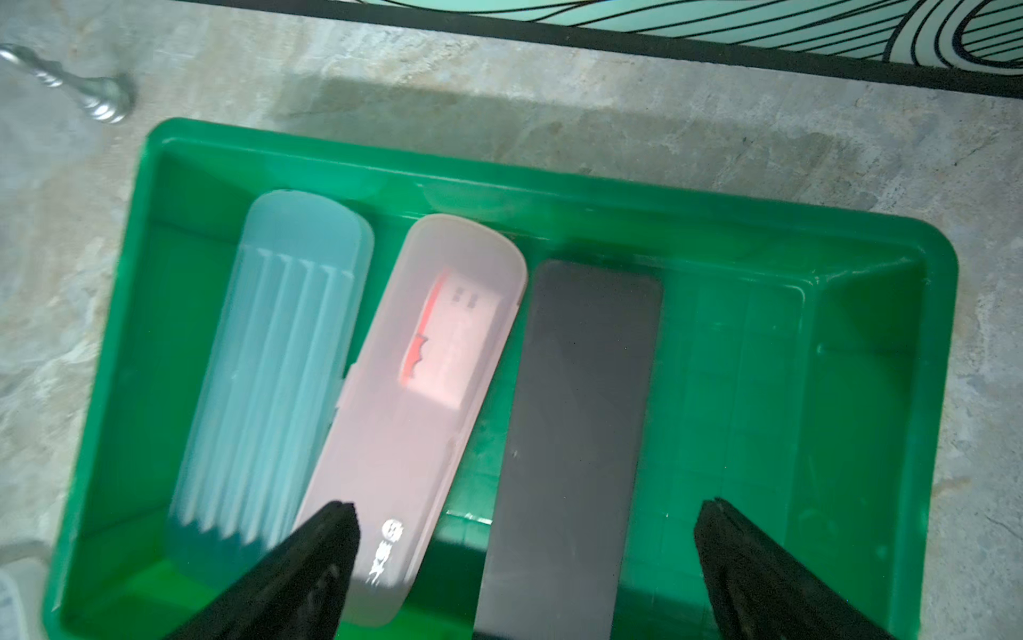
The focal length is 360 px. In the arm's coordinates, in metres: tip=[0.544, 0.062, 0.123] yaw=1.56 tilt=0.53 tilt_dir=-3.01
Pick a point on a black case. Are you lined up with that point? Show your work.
Black case: pixel (586, 389)
Going straight down, the gripper lands at: (535, 431)
Error right in the image ~ 0.027 m
Error up in the image ~ 0.021 m
Image right, in the arm's axes = (cos(yaw), sin(yaw)) = (cos(1.56), sin(1.56)) = (0.011, 1.000)
Image up, in the arm's axes = (-sin(yaw), cos(yaw)) = (-1.000, 0.011)
Move = error right * image right + error up * image up = 0.027 * (0.011, 1.000) + 0.021 * (-1.000, 0.011) = (-0.021, 0.027) m
New position = tip + move = (0.544, 0.062) + (-0.021, 0.027) = (0.523, 0.089) m
Distance to move = sqrt((-0.021)**2 + 0.027**2) = 0.034 m
Lined up (within 0.02 m)? 0.034 >= 0.02, so no
